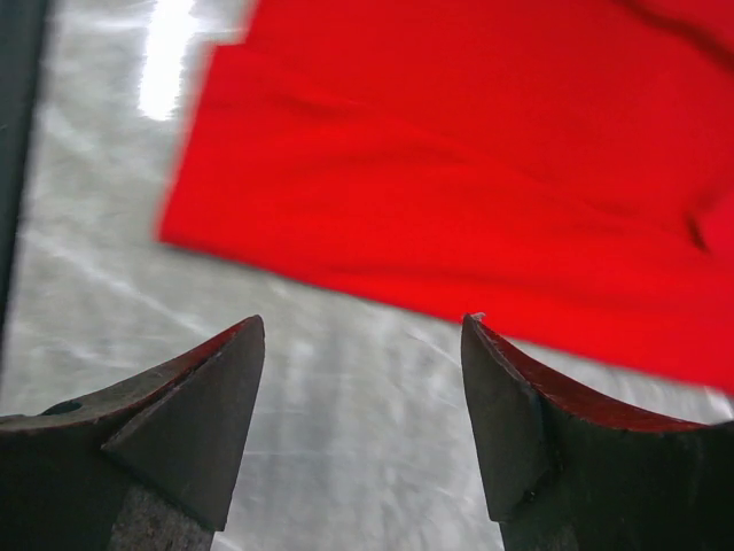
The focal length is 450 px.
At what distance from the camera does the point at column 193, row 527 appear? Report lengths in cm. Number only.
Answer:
9.4
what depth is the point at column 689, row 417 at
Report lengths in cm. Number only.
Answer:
30.8
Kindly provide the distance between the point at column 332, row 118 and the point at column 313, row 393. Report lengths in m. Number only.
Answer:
0.140
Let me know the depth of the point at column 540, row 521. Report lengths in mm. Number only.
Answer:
77
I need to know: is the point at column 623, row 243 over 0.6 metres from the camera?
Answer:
nope
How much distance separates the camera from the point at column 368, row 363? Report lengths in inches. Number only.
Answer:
9.6
